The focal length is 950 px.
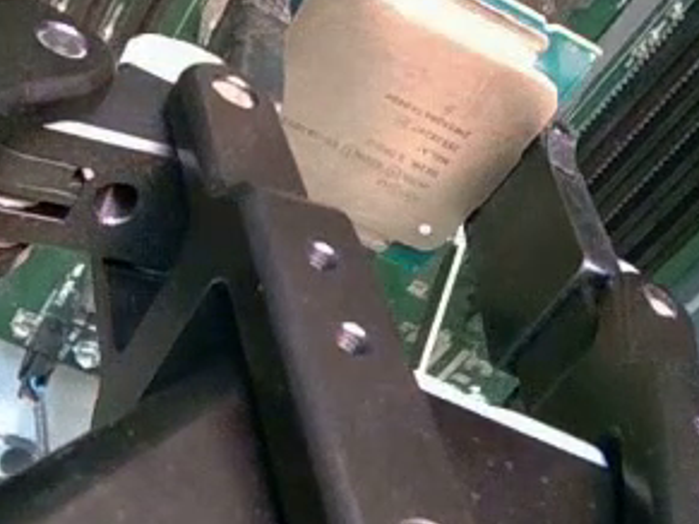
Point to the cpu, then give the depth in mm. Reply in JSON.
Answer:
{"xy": [421, 102], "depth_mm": 143}

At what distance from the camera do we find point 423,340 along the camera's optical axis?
0.785 feet

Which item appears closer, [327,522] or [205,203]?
[327,522]

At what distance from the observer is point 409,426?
0.242ft

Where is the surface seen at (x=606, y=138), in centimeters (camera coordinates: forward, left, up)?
(20.1, -5.4, 2.6)

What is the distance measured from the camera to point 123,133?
0.103 m

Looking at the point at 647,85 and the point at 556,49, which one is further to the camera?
the point at 647,85

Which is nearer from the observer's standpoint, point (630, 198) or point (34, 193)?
point (34, 193)

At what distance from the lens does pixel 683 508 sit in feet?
0.276

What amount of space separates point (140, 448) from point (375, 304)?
25mm

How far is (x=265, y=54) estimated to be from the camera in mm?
124

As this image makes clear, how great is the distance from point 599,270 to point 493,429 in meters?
0.044

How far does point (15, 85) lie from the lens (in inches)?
3.58

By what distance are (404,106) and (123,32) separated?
7.0cm

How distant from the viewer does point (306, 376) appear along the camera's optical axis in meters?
0.072

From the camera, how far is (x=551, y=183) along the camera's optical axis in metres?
0.140

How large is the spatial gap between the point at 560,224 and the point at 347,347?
0.210 ft

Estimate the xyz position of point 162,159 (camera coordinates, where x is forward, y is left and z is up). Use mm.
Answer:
(104, 21, 11)
